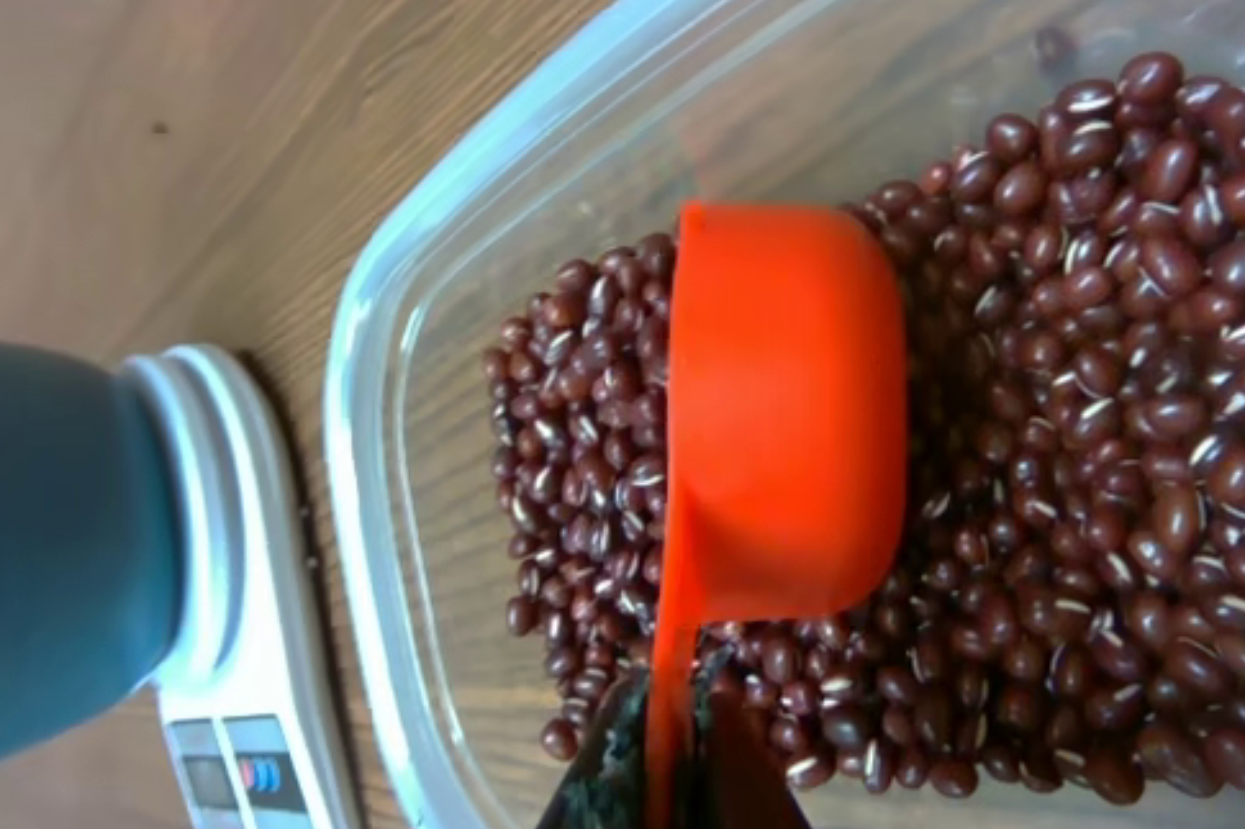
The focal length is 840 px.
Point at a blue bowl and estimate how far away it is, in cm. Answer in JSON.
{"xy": [37, 481], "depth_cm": 27.2}
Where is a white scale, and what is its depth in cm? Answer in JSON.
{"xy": [247, 712], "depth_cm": 32.7}
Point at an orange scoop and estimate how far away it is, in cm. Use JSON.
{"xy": [789, 337], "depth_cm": 10.5}
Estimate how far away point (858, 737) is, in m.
0.12
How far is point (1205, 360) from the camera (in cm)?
10.3
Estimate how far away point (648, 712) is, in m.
0.08
